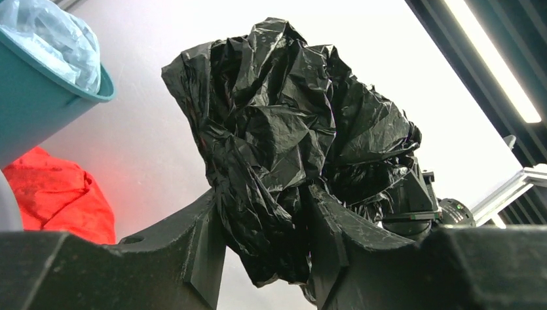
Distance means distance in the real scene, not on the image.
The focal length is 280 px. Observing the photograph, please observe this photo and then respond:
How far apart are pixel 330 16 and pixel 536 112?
1.887 metres

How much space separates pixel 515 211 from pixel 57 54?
330.8 cm

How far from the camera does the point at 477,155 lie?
0.712m

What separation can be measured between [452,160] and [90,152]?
0.895 m

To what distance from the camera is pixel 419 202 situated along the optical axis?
298mm

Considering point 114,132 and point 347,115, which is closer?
point 347,115

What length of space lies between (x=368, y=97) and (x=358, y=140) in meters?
0.024

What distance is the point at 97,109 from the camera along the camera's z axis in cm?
67.2

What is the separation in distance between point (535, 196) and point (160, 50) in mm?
2876

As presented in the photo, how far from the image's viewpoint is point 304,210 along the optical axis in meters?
0.128

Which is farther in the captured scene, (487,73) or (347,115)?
(487,73)

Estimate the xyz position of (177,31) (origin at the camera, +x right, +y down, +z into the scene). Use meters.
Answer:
(-0.230, -0.296, 0.673)

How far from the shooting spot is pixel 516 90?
5.913 feet

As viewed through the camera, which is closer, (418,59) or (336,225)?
(336,225)

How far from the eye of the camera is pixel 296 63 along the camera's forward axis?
130 millimetres

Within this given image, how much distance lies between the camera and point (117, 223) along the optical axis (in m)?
0.687

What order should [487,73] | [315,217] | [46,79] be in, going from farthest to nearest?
[487,73], [46,79], [315,217]

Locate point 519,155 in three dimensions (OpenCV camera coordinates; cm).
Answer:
(183.8, 0.5, 209.9)

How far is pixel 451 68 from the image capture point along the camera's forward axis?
2.277 ft

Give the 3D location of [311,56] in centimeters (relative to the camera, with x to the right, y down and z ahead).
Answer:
(1.8, -4.6, 13.1)

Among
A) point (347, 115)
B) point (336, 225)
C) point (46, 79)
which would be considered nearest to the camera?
point (336, 225)

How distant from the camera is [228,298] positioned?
0.725 m

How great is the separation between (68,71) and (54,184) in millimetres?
255
